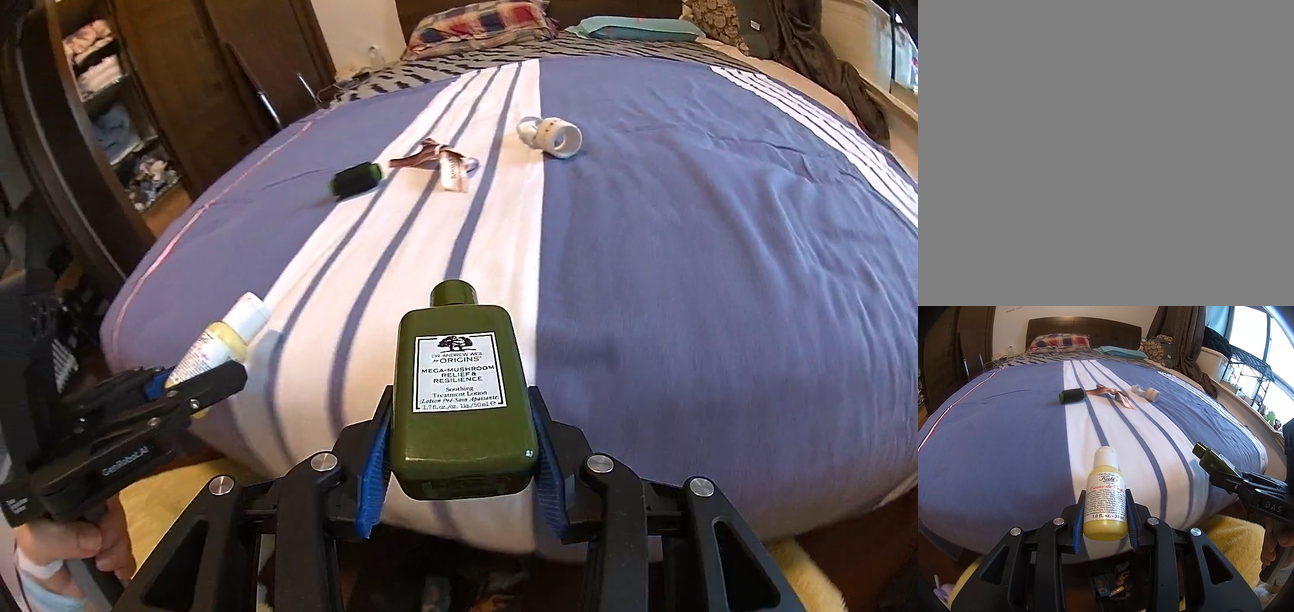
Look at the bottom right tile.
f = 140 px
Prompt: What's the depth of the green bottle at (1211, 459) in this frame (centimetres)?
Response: It's about 14.5 centimetres away.

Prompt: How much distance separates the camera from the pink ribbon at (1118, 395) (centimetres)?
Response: Estimated at 29.3 centimetres.

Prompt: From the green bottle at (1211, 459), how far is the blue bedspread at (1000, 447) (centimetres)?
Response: The distance is about 27.8 centimetres.

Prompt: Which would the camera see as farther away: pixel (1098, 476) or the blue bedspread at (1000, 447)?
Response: My answer is the blue bedspread at (1000, 447).

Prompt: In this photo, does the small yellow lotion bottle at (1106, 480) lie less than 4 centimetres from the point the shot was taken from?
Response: no

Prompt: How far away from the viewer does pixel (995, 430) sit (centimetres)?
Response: Looks like 18.4 centimetres.

